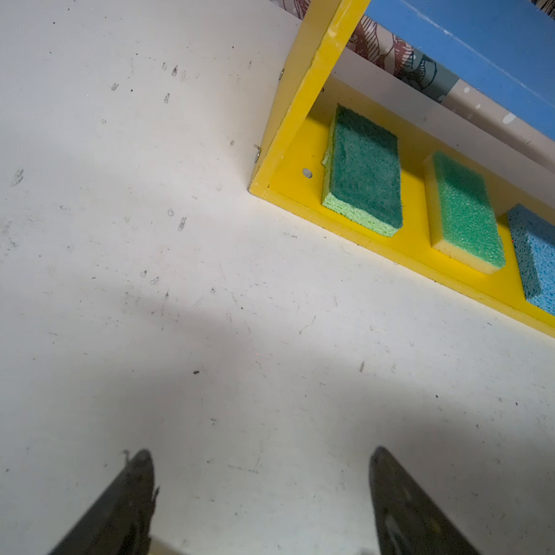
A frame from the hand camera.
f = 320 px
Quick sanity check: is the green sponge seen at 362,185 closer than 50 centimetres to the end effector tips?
Yes.
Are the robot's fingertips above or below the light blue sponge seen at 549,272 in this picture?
Below.
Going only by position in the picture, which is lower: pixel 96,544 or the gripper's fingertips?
Pixel 96,544.
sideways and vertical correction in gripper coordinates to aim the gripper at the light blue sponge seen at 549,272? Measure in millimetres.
Right: 300 millimetres, then down: 56 millimetres.
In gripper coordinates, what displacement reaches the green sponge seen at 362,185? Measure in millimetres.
Right: 85 millimetres, then up: 33 millimetres, then forward: 208 millimetres.
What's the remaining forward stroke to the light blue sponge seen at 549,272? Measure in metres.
0.237 metres.
